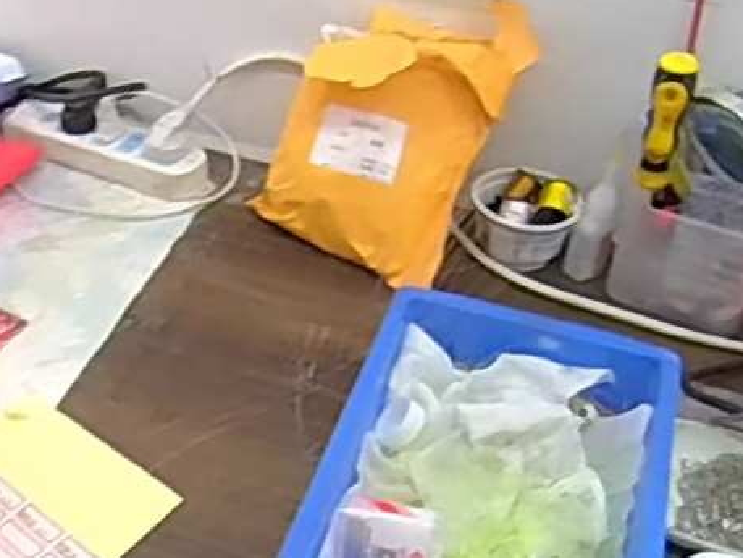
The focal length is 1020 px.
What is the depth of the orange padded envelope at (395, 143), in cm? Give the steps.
Edge pixels: (511, 0), (380, 280)
Physical span ≈ 23.4 cm
Span in pixels = √((511 − 380)² + (280 − 0)²) = 309 px
Depth = focal length × physical span ÷ span in pixels = 1020 × 23.4 ÷ 309 = 77.2 cm
